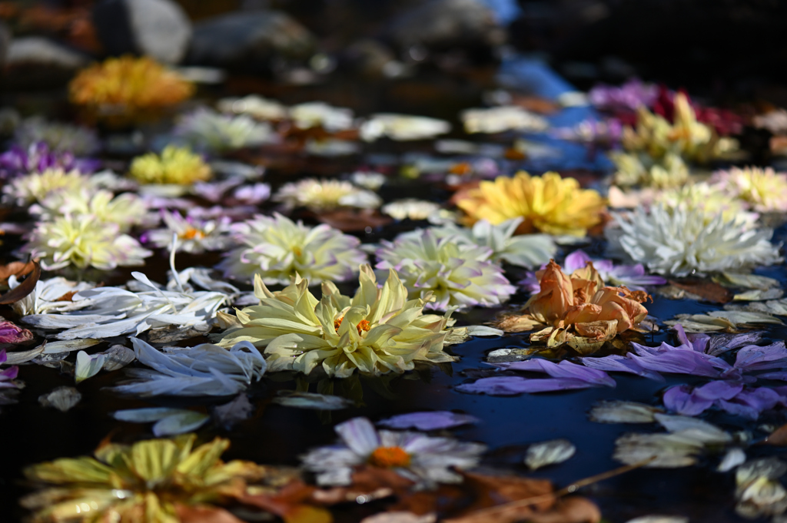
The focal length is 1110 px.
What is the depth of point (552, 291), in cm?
57.8
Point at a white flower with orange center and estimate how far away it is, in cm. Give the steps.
Pixel: (392, 455)
Edges: (303, 455), (479, 457)
Size in the image = sqrt((479 - 303)^2 + (457 - 455)^2) = 176 px
Real size ≈ 7.5 cm
Depth = focal length * real size / size in the image = 1110 * 7.5 / 176 = 47.3 cm
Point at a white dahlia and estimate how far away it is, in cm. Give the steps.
Pixel: (692, 240)
Edges: (614, 237), (778, 250)
Size in the image = sqrt((778 - 614)^2 + (250 - 237)^2) = 165 px
Real size ≈ 10.1 cm
Depth = focal length * real size / size in the image = 1110 * 10.1 / 165 = 67.9 cm
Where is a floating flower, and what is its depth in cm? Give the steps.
Pixel: (341, 329)
Edges: (228, 331), (448, 331)
Size in the image = 448 - 228 = 220 px
Real size ≈ 10.7 cm
Depth = focal length * real size / size in the image = 1110 * 10.7 / 220 = 54.0 cm
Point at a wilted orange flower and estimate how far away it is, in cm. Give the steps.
Pixel: (578, 309)
Edges: (497, 322), (645, 308)
Size in the image = sqrt((645 - 497)^2 + (322 - 308)^2) = 149 px
Real size ≈ 7.7 cm
Depth = focal length * real size / size in the image = 1110 * 7.7 / 149 = 57.4 cm
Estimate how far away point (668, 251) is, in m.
0.675
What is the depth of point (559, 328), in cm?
57.2
